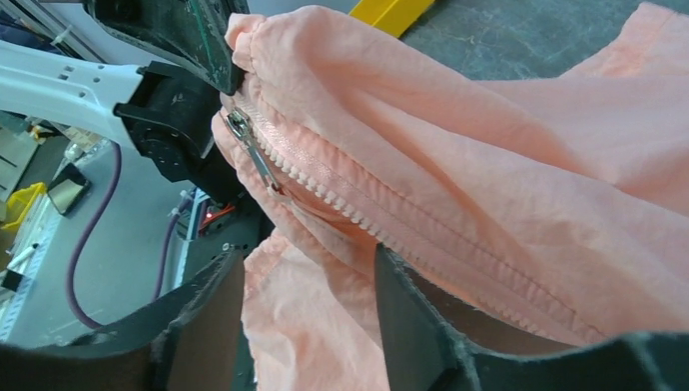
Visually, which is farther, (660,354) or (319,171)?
(319,171)

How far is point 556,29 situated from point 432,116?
0.295 m

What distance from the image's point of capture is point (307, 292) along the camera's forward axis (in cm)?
31.7

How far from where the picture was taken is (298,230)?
0.501 ft

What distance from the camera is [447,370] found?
0.067 metres

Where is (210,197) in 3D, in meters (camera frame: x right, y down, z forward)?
(-0.142, 0.002, 0.448)

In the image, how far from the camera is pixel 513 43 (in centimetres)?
39.0

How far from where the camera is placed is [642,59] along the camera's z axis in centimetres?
28.8

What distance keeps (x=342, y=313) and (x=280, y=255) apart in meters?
0.069

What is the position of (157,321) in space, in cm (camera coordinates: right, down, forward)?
(-3.7, 2.5, 8.1)

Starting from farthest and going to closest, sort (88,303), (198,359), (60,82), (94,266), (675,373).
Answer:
(94,266) > (88,303) > (60,82) > (198,359) > (675,373)

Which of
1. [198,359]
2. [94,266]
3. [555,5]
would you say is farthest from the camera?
[94,266]

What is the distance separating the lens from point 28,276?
2.079 feet

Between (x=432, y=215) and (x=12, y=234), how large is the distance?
3.065 metres

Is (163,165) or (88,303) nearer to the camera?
(163,165)

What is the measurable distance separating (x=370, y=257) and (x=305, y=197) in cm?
3.5

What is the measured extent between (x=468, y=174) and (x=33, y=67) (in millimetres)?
407

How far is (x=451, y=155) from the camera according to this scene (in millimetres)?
135

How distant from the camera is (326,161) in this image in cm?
12.4

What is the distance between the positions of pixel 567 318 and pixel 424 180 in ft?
0.195

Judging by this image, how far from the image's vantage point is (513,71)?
0.371 meters

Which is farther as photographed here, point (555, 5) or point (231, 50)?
point (555, 5)

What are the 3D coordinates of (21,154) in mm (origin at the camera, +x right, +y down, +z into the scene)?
(-2845, -363, 3592)
